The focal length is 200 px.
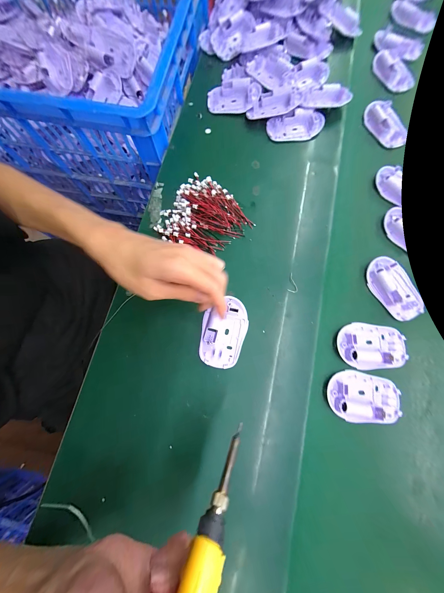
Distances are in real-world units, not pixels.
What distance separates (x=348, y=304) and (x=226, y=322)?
7.12 inches

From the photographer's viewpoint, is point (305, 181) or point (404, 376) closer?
point (404, 376)

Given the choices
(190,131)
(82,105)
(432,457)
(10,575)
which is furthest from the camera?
(190,131)

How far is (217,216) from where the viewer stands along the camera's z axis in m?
0.314

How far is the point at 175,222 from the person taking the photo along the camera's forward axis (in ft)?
1.026

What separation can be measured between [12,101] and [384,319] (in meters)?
0.632

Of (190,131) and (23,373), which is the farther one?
(190,131)

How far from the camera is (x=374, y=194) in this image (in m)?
0.329

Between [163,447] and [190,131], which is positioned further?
[190,131]

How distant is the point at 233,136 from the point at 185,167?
10.7 cm

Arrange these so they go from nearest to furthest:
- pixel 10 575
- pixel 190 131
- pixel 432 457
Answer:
pixel 10 575, pixel 432 457, pixel 190 131

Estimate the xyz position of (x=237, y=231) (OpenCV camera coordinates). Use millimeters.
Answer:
(26, -104, 316)

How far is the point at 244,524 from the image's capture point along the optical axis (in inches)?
9.24

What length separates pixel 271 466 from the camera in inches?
9.62

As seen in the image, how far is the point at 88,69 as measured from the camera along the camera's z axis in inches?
14.06

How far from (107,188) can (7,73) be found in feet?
0.997

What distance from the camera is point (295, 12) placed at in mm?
369

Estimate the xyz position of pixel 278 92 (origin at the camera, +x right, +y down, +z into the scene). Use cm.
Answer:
(9.8, -35.5, 34.4)

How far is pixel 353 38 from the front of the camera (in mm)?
384

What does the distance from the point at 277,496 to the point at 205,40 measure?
0.782 meters

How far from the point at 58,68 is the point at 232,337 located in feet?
1.829

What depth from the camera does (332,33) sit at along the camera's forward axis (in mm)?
377

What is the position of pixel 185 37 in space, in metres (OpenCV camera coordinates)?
(-0.066, -0.474, 0.362)
